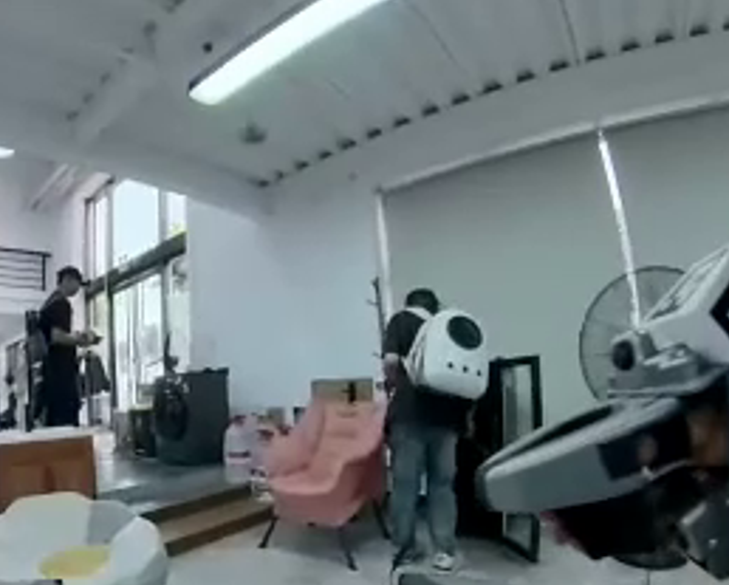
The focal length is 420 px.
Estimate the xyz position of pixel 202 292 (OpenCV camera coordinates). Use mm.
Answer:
(-1792, -37, 4569)

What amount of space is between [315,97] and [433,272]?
5.331 feet

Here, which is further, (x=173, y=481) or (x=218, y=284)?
(x=218, y=284)

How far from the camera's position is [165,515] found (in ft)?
7.679

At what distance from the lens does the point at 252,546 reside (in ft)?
7.369

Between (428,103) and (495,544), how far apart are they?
10.003 ft

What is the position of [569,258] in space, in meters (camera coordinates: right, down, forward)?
(1.490, -0.271, 3.177)

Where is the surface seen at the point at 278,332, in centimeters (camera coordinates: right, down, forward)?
(-81.0, 36.9, 403.3)

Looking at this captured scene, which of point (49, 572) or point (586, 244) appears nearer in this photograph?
point (49, 572)

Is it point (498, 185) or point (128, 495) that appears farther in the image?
point (498, 185)

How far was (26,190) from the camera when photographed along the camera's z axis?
5.345 meters

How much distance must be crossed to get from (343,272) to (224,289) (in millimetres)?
1429

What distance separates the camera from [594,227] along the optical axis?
3.112m

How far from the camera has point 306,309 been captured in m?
3.927

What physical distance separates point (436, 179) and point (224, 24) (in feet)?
6.845

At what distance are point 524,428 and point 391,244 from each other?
6.543ft

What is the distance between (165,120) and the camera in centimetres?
287.2

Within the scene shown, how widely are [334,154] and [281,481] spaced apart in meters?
2.851

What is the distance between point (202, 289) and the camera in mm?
4574

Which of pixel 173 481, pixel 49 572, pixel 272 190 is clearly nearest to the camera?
pixel 49 572

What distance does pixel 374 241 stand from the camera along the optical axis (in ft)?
12.199

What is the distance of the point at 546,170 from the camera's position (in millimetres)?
3302

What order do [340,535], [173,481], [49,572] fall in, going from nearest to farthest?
[49,572], [340,535], [173,481]
